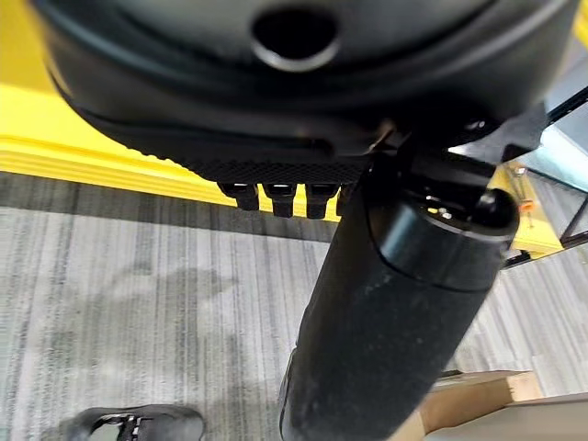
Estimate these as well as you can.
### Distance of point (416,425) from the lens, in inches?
18.4 inches

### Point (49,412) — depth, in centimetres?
38.5 centimetres

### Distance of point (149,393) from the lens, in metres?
0.442 metres

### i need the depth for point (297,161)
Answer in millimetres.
64 millimetres

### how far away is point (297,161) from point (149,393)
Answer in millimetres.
530 millimetres

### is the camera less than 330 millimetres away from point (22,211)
no

